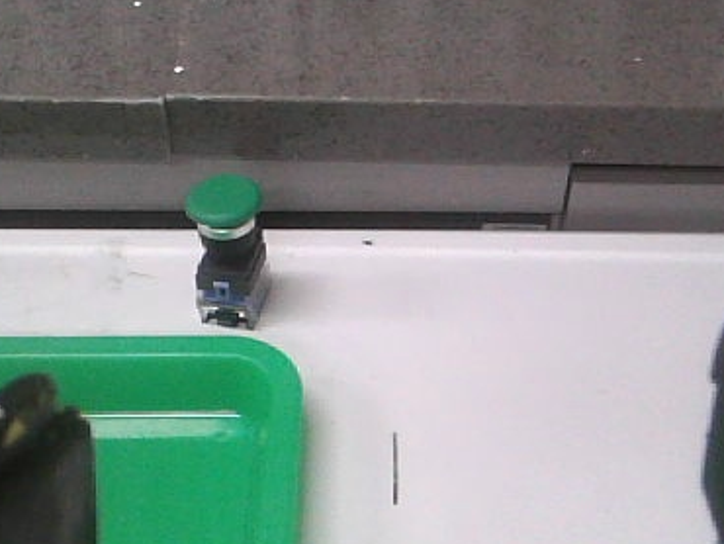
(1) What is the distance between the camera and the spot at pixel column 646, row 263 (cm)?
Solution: Somewhere near 55.6 centimeters.
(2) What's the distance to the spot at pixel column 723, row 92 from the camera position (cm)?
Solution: It's roughly 52.0 centimeters from the lens.
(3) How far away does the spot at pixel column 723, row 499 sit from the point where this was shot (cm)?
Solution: I'd say 11.4 centimeters.
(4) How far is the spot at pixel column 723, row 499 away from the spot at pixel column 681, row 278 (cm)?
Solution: Looks like 45.4 centimeters.
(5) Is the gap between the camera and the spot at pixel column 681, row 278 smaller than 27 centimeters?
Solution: no
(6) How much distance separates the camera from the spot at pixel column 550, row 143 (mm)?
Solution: Roughly 528 millimeters.
